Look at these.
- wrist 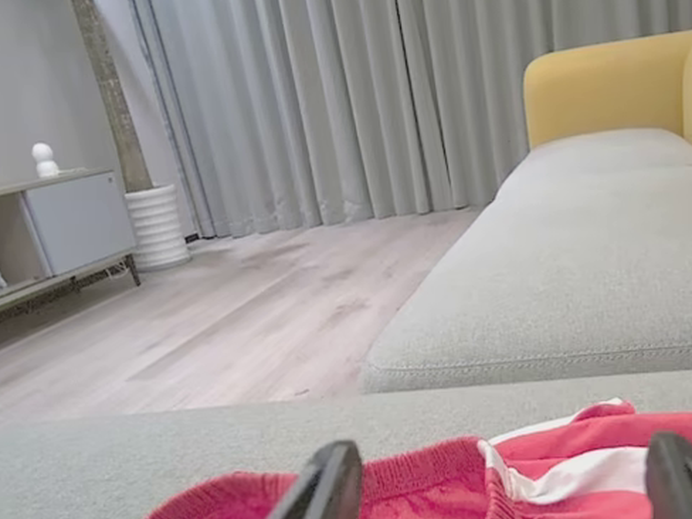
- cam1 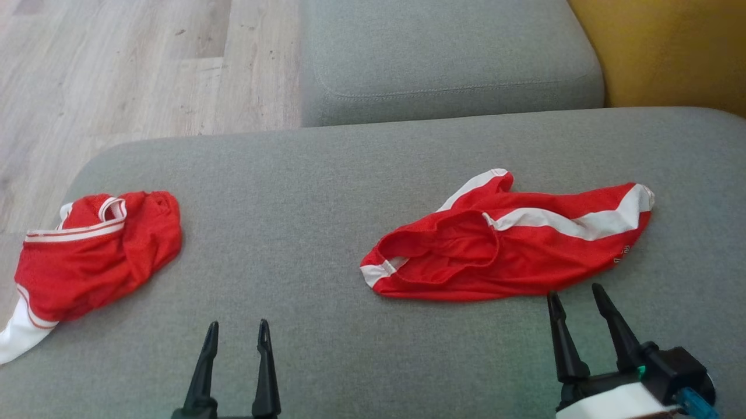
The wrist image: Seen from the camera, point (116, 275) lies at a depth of 12.0 ft.
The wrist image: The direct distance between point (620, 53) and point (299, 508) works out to 9.7 ft.
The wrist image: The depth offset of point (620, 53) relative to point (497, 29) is -3.1 ft.
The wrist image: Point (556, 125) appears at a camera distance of 9.3 ft.
